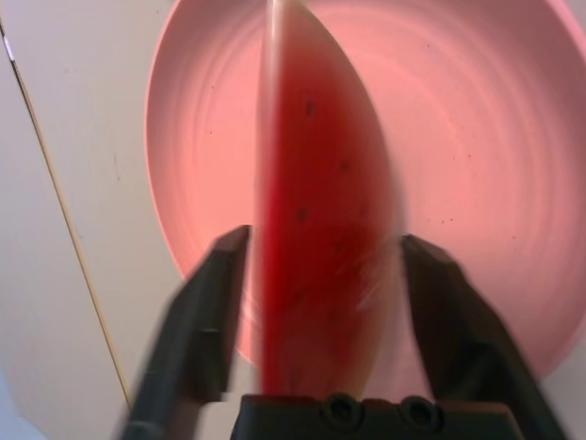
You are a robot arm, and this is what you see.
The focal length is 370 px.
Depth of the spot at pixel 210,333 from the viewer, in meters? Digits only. 0.080
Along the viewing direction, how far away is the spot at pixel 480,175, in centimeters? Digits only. 12.0
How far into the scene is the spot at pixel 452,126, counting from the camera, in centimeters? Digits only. 12.0
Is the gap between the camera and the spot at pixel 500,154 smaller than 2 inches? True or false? False.
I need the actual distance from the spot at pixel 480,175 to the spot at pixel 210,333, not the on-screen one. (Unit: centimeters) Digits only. 9.6
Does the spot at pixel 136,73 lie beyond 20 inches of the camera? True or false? False.
